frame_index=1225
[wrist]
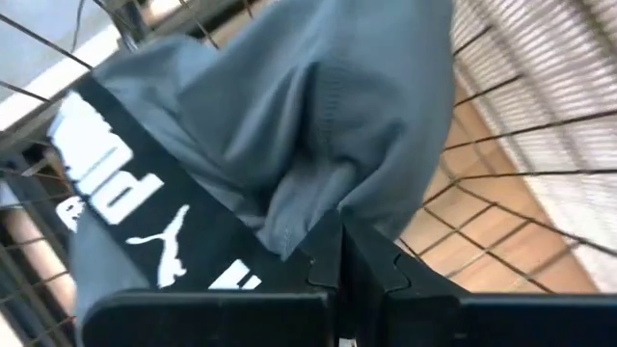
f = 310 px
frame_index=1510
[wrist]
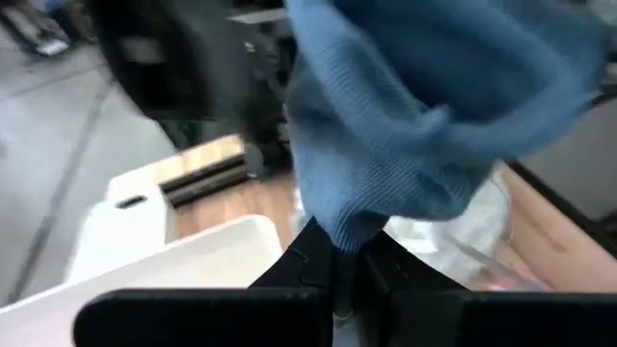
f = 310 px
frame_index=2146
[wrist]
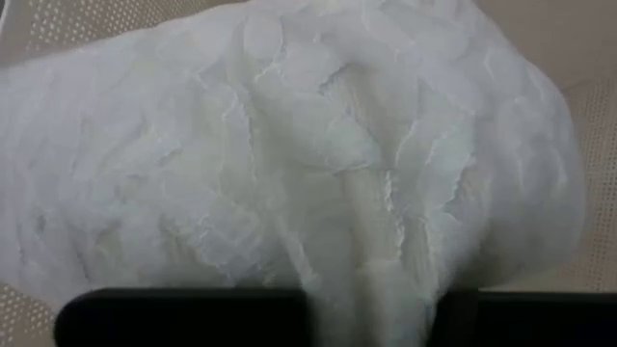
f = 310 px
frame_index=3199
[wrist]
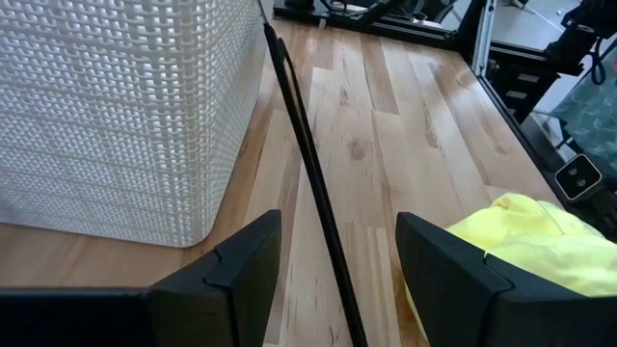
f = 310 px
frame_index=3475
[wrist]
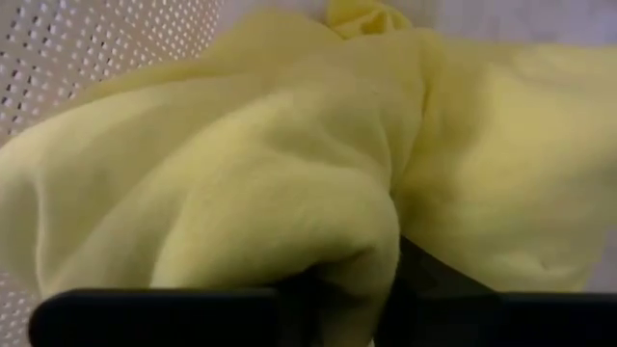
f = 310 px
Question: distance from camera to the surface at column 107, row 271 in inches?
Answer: 2.8 inches

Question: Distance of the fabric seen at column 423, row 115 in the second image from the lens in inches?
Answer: 3.0 inches

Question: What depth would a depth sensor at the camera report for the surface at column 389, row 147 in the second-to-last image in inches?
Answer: 15.6 inches

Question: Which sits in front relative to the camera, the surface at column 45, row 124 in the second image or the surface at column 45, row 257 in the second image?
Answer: the surface at column 45, row 257 in the second image

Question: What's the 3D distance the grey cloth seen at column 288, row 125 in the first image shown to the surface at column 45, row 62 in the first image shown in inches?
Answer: 8.3 inches

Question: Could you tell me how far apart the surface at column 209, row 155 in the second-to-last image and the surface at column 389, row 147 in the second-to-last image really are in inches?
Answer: 10.4 inches

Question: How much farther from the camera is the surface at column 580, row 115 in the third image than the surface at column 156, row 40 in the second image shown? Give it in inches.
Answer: 4.9 inches

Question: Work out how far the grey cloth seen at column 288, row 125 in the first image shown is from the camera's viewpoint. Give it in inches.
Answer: 4.8 inches

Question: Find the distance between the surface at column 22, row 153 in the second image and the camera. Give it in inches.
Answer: 114.4 inches

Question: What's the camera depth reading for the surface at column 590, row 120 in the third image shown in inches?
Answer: 9.3 inches

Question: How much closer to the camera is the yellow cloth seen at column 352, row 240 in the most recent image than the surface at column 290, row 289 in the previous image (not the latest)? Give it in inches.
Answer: 7.2 inches

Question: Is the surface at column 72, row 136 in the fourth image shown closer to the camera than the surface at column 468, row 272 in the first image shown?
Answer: yes

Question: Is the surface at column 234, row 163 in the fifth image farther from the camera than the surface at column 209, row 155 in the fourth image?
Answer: no

